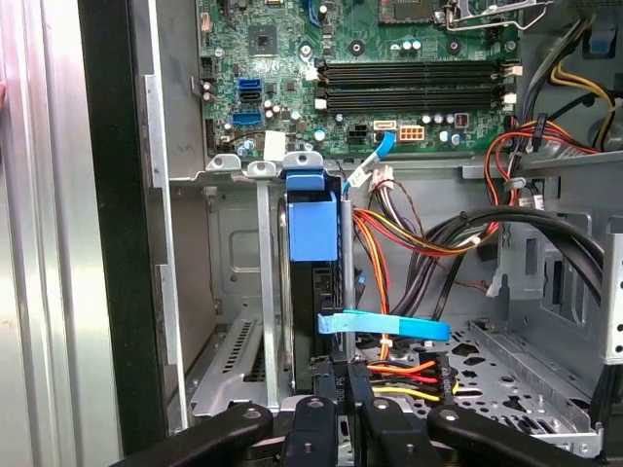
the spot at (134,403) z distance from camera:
6.6 in.
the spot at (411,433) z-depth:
3.7 in.
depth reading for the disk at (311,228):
7.0 in.
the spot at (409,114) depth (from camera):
12.3 in.
